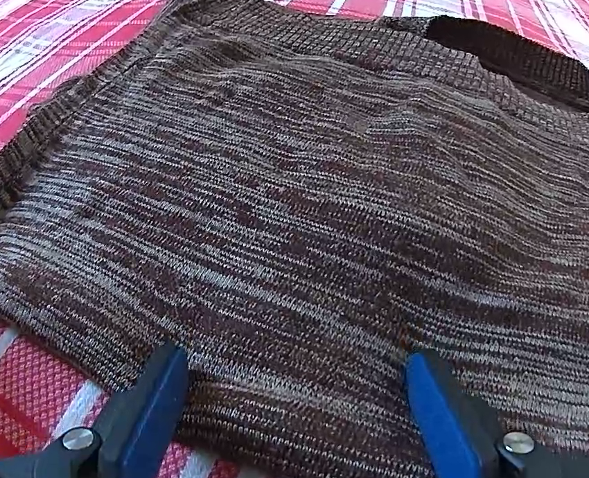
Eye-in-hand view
- Of pixel (90, 473) and pixel (436, 19), which sits deeper in the scene?
- pixel (436, 19)
- Of pixel (125, 224) and pixel (229, 364), which sits deeper in the scene?
- pixel (125, 224)
- Of pixel (317, 165) and pixel (240, 363), which sits deeper in the scene?
- pixel (317, 165)
